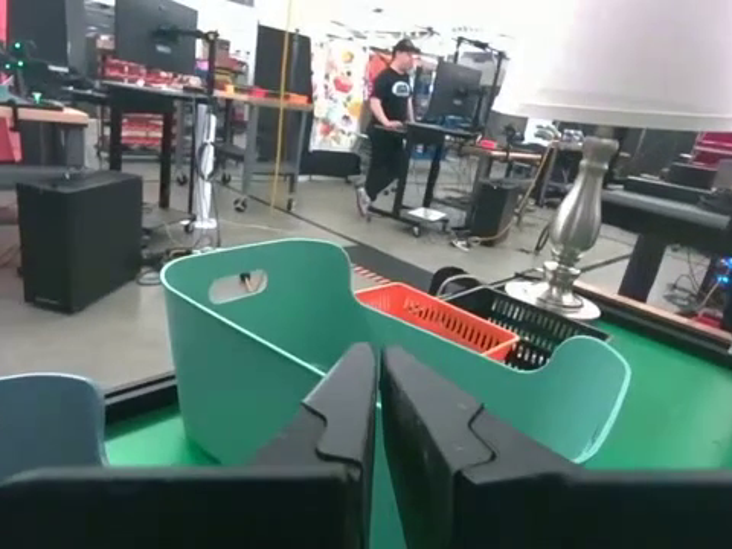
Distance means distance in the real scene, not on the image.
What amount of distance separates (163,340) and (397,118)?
3310 mm

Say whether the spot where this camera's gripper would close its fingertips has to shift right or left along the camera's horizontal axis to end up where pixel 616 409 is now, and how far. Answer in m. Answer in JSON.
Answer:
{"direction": "right", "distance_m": 0.112}

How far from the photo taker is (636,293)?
2.653m

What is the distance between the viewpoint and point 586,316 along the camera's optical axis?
2.101 ft

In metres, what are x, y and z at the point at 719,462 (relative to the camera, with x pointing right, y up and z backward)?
(0.299, -0.160, -0.434)

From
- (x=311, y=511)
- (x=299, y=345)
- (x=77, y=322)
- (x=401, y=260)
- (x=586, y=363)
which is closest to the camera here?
(x=311, y=511)

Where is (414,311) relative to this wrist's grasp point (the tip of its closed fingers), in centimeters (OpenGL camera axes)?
(4.9, -2.1, -43.7)

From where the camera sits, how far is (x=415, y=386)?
0.083m

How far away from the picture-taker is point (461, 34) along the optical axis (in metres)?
5.015

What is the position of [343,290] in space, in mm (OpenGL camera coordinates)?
(-20, -14, -439)

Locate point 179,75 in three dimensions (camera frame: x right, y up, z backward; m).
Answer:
(-1.217, 1.296, -3.137)

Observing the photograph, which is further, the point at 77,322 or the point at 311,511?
the point at 77,322

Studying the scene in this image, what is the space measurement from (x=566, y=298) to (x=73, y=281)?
2.118 meters

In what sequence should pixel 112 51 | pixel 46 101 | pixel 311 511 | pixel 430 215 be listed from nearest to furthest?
pixel 311 511, pixel 46 101, pixel 112 51, pixel 430 215

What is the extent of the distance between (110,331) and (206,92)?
1.851 metres

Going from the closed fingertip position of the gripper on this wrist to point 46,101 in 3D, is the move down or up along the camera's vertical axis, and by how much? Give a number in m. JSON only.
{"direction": "up", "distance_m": 0.906}

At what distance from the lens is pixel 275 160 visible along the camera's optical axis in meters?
4.686

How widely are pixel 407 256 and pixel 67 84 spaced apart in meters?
2.437

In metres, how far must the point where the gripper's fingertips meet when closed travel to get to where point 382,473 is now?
0.135

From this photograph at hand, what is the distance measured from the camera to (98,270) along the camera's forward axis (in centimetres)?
226.9

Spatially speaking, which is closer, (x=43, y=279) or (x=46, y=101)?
(x=43, y=279)

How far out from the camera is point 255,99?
405.7cm

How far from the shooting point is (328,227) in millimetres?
4172

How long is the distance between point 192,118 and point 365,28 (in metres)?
2.667

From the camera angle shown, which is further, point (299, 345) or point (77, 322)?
point (77, 322)

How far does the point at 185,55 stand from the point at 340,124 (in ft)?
8.407

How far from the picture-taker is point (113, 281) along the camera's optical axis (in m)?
2.422
